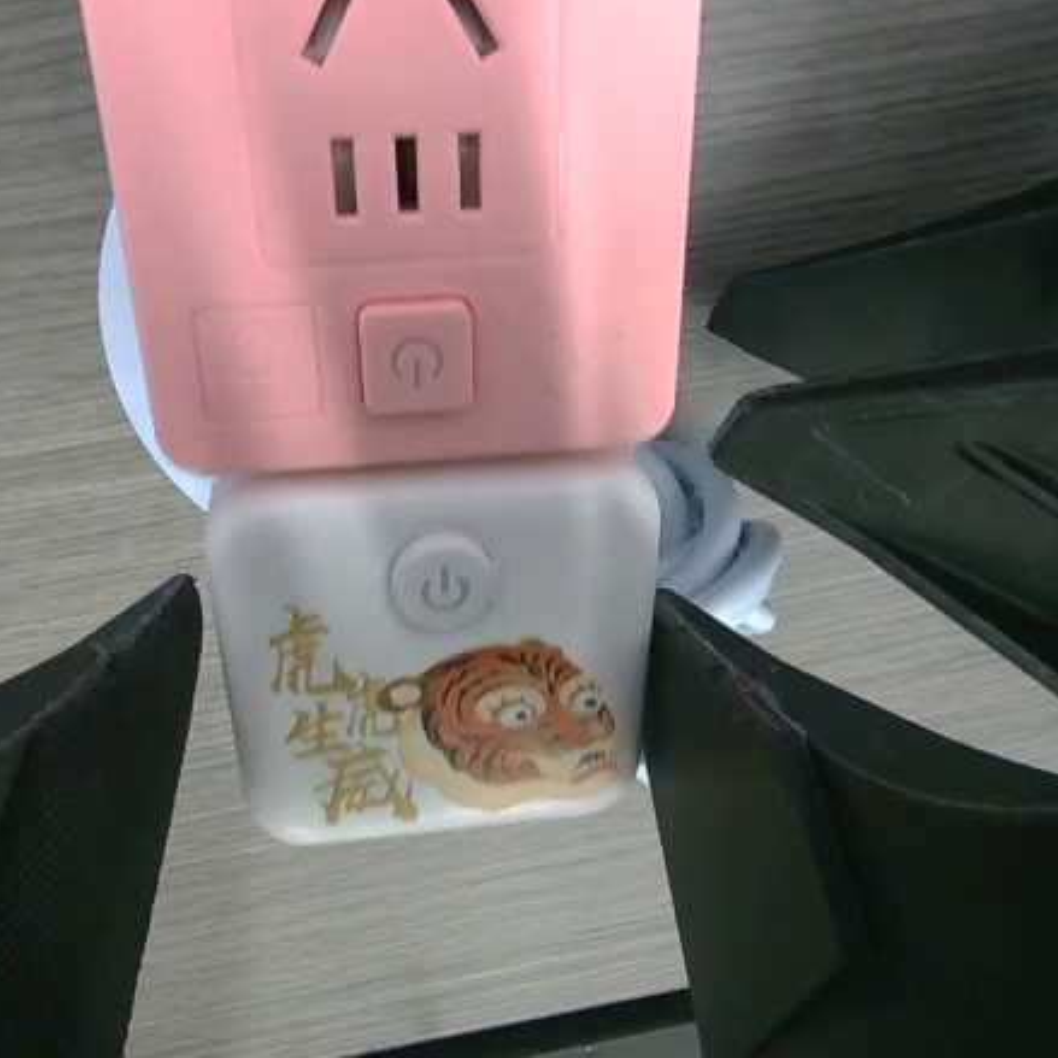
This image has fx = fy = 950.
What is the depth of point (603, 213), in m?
0.10
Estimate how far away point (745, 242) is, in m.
0.20
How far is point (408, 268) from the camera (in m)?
0.10
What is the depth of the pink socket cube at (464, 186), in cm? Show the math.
Real span ≈ 5.7 cm
Opposite edges: (114, 186), (688, 186)
Apparent span = 688 − 114 = 574 px
Depth = focal length × real span / apparent span = 950 × 5.7 / 574 = 9.4 cm
